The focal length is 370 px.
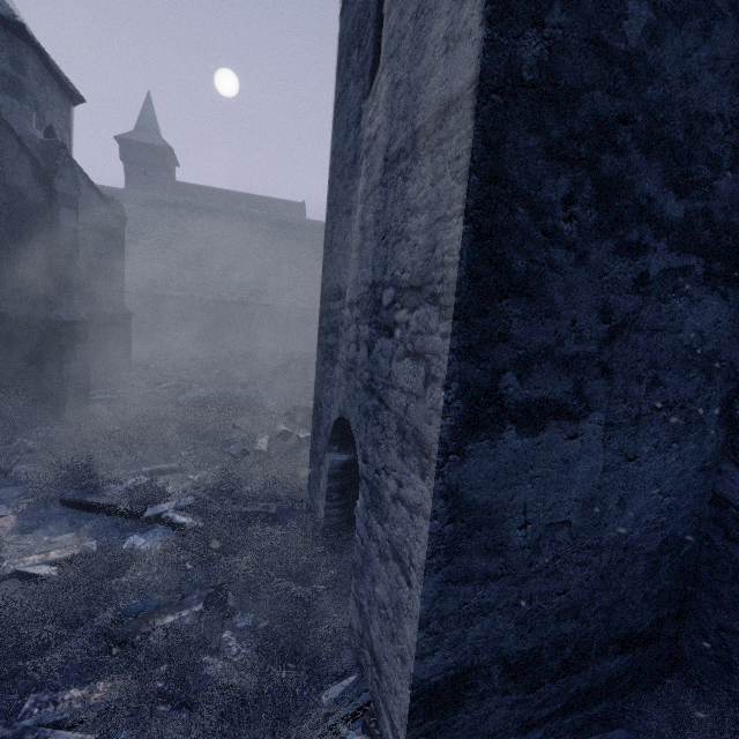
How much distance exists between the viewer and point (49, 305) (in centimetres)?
714

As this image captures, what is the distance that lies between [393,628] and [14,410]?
27.2ft

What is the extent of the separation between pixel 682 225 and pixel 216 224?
2584 centimetres

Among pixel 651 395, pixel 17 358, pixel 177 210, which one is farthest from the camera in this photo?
pixel 177 210

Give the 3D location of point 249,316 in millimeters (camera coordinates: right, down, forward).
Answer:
(-6681, -2937, 20656)

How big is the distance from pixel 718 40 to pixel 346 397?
3.46 metres

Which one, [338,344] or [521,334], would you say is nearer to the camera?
[521,334]

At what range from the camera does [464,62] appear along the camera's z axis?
1.83 meters

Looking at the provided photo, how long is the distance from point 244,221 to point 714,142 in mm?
26275

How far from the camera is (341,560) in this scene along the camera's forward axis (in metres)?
4.32

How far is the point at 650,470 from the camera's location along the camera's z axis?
2535 mm

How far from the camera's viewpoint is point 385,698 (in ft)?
8.18

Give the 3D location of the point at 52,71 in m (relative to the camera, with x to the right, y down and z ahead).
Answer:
(-6.80, -6.40, 7.93)

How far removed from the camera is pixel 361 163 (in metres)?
3.40

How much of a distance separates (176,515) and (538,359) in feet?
15.9

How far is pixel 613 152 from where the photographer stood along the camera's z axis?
6.63 feet

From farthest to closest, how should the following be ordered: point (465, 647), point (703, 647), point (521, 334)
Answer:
point (703, 647), point (465, 647), point (521, 334)

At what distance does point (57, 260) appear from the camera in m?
7.03

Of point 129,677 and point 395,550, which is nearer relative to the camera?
point 395,550

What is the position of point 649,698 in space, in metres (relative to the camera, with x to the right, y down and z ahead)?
(2.19, 2.57, 2.89)

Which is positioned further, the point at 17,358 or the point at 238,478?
the point at 17,358

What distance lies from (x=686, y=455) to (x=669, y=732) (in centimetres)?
209

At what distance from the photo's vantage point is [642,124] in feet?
6.74
